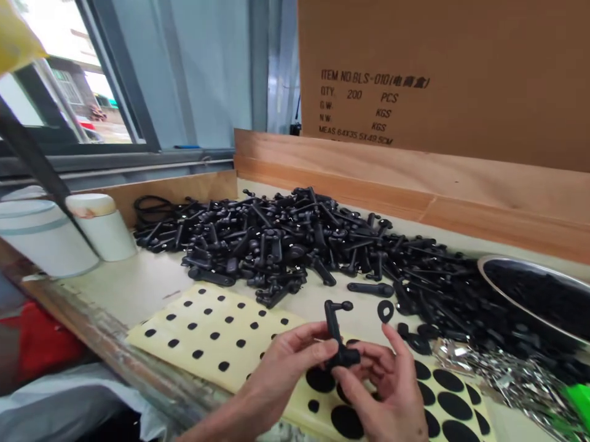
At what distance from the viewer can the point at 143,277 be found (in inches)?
17.00

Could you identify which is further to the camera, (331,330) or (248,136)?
(248,136)

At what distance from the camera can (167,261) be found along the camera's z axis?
1.550 feet

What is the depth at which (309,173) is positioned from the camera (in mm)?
629

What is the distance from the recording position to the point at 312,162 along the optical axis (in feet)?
1.986

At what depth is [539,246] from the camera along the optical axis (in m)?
0.443

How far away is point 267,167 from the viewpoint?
0.707m

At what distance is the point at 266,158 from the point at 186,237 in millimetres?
432

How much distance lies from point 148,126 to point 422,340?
92.3 centimetres

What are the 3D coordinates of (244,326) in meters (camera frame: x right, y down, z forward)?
(-0.080, 0.227, 0.321)

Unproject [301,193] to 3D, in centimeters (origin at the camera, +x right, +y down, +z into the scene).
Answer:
(2.2, -10.2, 52.1)

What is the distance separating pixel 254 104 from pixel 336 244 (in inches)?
34.82

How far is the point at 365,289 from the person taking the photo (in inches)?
15.53

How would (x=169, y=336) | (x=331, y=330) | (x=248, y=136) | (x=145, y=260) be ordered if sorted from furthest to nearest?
(x=248, y=136)
(x=145, y=260)
(x=169, y=336)
(x=331, y=330)

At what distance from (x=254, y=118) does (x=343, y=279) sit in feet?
3.167

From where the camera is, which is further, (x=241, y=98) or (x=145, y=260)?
(x=241, y=98)

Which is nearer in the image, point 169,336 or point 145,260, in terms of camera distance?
point 169,336

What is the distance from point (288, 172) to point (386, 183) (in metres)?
0.328

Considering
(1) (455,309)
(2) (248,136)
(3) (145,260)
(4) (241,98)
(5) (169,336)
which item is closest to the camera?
(5) (169,336)

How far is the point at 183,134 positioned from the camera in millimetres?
699

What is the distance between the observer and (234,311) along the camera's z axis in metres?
0.343

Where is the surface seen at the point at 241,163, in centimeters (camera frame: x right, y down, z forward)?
(-20.5, -30.1, 76.4)

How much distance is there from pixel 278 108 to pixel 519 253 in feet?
3.737
